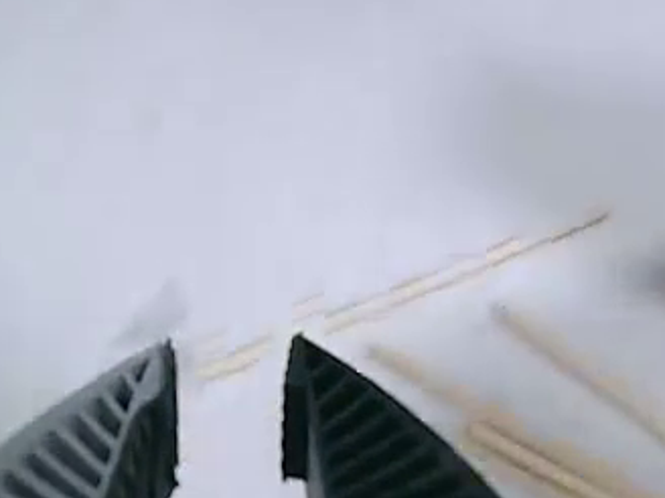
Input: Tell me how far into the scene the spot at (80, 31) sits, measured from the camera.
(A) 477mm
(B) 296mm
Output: A
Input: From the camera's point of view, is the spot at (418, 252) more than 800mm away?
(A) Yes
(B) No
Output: B
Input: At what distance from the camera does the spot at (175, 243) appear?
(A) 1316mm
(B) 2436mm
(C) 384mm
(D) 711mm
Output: C
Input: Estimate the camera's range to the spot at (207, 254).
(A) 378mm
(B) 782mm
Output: A
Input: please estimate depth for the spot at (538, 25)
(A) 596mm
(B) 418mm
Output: B
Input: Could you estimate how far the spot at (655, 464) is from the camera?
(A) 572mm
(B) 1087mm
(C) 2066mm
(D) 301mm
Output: D
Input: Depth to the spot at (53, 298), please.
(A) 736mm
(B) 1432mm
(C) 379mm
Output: C
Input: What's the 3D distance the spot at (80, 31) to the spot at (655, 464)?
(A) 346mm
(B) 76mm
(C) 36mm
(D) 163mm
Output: A
